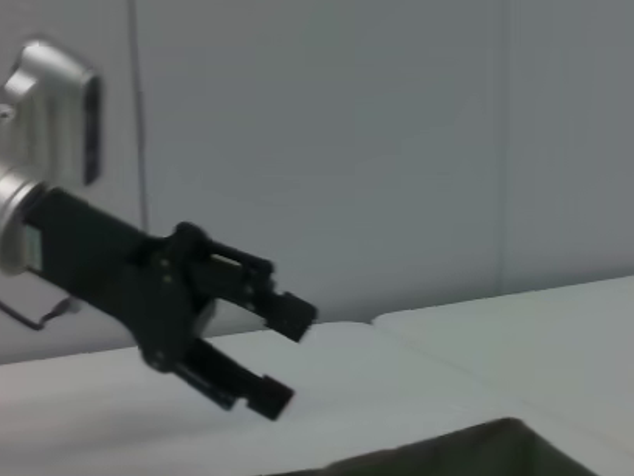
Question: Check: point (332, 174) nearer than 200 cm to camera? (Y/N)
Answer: Y

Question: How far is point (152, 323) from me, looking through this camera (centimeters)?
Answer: 50.7 cm

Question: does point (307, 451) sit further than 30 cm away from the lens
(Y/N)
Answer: Y

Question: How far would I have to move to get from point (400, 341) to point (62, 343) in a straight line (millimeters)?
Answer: 296 mm

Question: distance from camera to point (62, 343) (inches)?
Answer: 32.3 in

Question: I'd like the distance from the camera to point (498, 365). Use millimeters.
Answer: 786 mm

